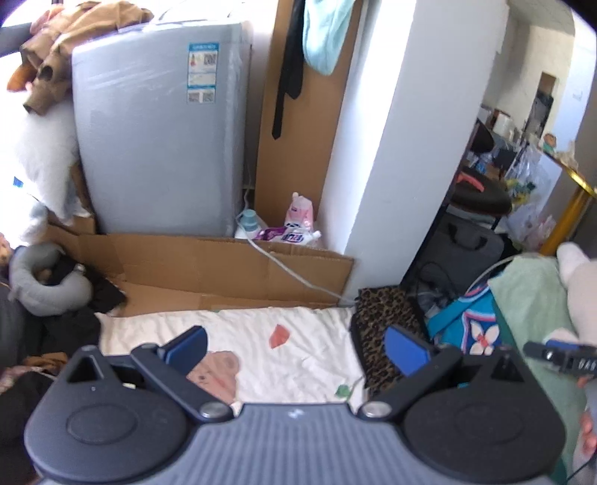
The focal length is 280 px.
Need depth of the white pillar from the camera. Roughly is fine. Roughly 0.52 m.
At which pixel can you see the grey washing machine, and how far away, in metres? 161,138, 0.58 m
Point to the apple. I don't see any apple in this image.
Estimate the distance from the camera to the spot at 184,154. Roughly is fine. Roughly 0.62 m.
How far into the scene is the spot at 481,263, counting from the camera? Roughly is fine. Roughly 0.92 m.
